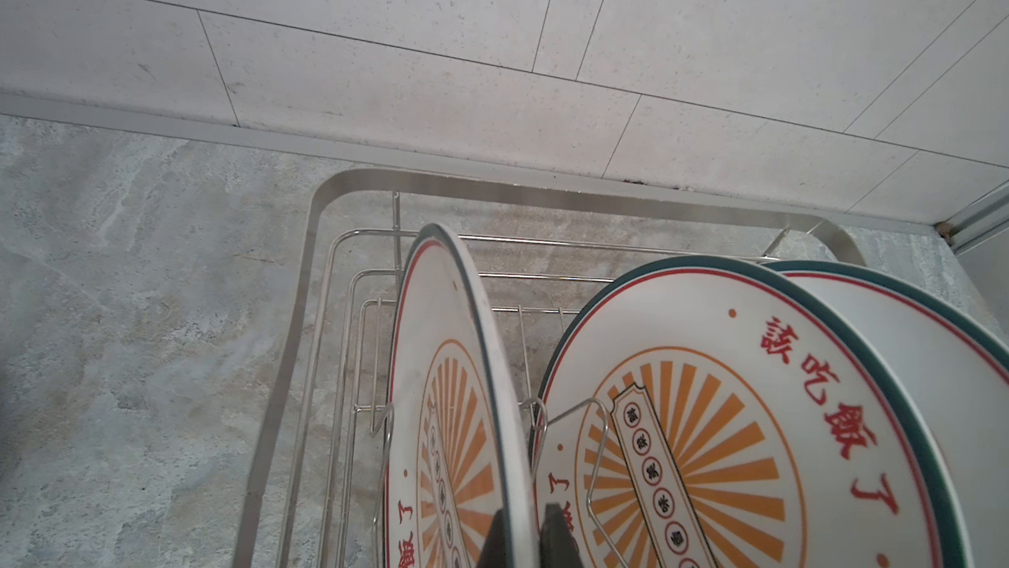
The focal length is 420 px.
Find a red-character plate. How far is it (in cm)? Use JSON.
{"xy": [773, 506], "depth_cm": 14.4}
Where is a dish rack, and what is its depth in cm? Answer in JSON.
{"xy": [351, 417], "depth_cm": 24.9}
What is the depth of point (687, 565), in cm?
16.5
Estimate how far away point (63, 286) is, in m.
0.249
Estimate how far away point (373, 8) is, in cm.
29.2
